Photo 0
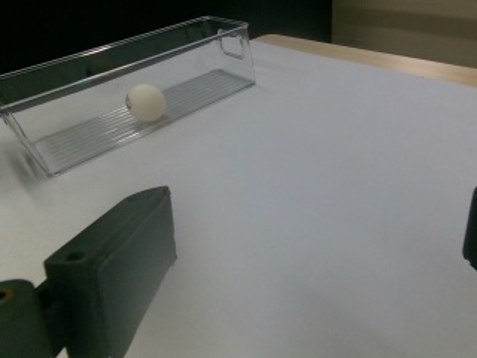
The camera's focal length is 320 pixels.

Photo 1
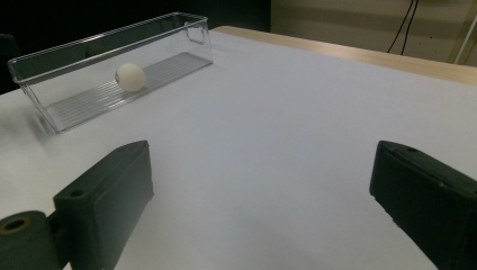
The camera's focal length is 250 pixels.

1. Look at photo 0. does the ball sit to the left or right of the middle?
Left.
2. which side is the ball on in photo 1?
Left.
